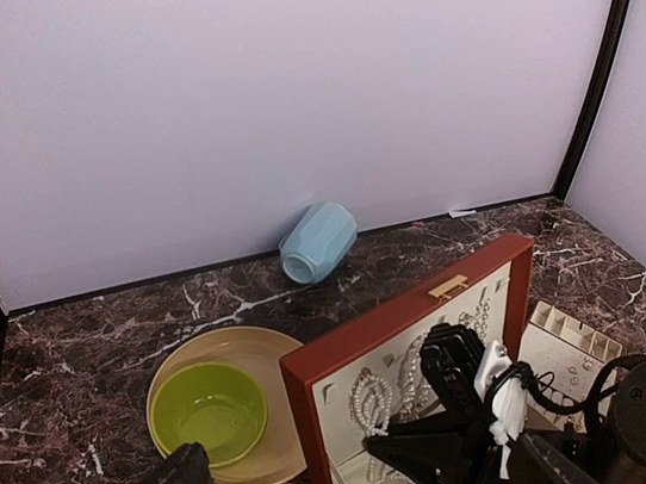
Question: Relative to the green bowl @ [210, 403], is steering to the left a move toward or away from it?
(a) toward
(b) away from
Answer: (a)

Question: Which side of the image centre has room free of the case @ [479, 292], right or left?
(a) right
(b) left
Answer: (b)

